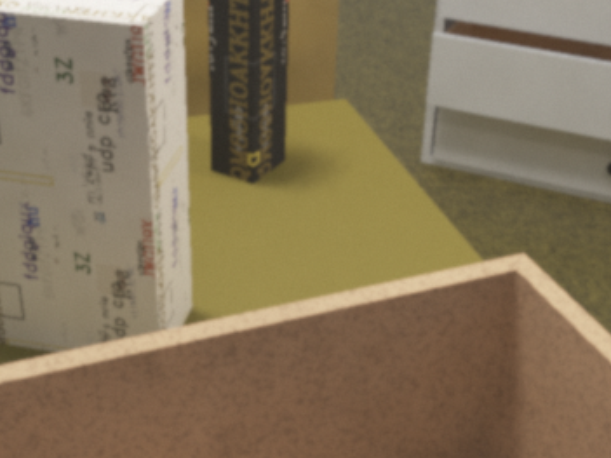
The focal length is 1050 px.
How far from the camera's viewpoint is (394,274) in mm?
680

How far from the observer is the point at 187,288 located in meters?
0.624

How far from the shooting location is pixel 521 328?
47.7 cm

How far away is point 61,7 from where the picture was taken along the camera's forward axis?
49.8 cm

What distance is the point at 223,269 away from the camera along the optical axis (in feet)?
2.226

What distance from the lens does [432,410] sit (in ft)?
1.633

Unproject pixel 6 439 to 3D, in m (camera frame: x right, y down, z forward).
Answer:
(-0.117, 0.082, 0.409)

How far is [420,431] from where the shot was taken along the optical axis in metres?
0.502

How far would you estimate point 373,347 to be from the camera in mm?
462

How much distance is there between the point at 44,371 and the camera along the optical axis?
401 millimetres

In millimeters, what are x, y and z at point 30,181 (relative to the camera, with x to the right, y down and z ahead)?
(-142, -24, 541)

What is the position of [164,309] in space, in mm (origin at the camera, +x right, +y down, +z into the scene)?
(-78, 44, 581)
